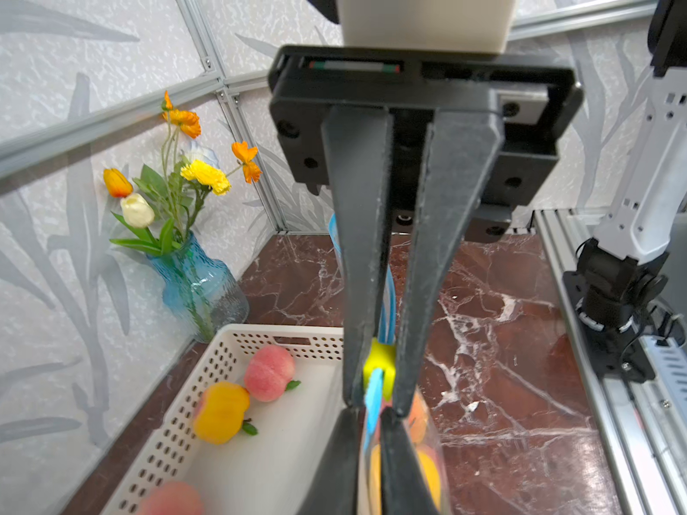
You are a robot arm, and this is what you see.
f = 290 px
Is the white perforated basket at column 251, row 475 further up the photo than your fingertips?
no
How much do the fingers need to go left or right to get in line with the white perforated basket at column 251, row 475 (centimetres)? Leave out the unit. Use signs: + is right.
-16.1
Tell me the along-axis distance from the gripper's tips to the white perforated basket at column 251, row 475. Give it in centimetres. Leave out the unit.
16.5
